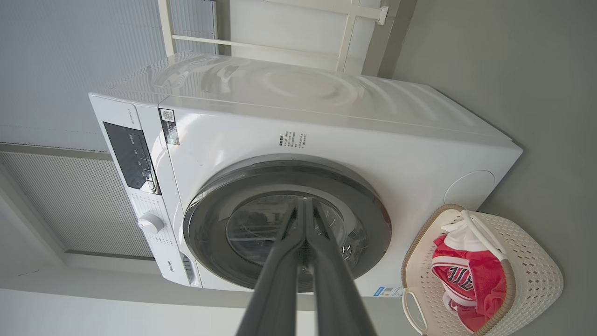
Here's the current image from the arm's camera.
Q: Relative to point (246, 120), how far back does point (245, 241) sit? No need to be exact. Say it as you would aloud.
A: two hundred twenty-three millimetres
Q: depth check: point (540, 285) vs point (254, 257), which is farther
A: point (254, 257)
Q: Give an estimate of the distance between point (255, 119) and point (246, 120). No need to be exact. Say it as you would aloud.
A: fourteen millimetres
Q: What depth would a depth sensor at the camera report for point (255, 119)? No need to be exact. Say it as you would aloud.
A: three hundred sixty-nine millimetres
